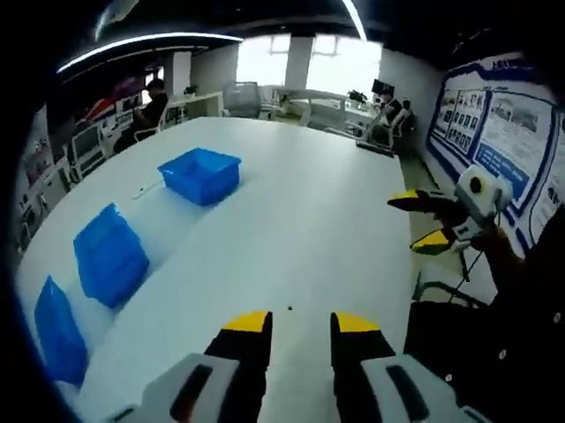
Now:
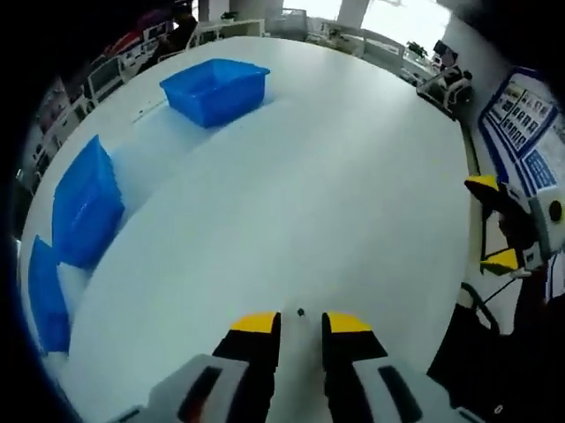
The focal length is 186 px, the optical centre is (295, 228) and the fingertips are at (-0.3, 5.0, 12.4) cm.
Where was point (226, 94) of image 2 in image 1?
[215, 181]
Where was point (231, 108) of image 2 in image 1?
[218, 191]
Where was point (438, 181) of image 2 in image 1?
[381, 212]
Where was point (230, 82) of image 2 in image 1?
[218, 172]
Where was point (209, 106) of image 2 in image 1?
[203, 189]
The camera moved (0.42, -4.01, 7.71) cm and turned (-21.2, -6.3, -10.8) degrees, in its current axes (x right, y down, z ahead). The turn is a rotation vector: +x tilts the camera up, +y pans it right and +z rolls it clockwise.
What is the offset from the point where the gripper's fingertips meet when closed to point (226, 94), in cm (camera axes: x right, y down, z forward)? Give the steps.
Same point in image 1: (215, 181)
Lens distortion: too large to triangulate
Depth by eye: about 17.4 cm
Right of the camera: about -8.6 cm
Down from the camera: about -16.7 cm
Offset = (right, down, depth) - fingertips = (-8.6, -16.7, 17.4) - (-0.3, 5.0, 12.4) = (-8.3, -21.7, 5.0) cm
Between the fingers? no
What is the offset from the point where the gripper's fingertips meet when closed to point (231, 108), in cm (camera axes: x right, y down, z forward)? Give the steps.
Same point in image 1: (218, 191)
Lens distortion: too large to triangulate
Depth by eye: about 19.9 cm
Right of the camera: about -8.5 cm
Down from the camera: about -16.1 cm
Offset = (right, down, depth) - fingertips = (-8.5, -16.1, 19.9) - (-0.3, 5.0, 12.4) = (-8.2, -21.1, 7.5) cm
Between the fingers? no
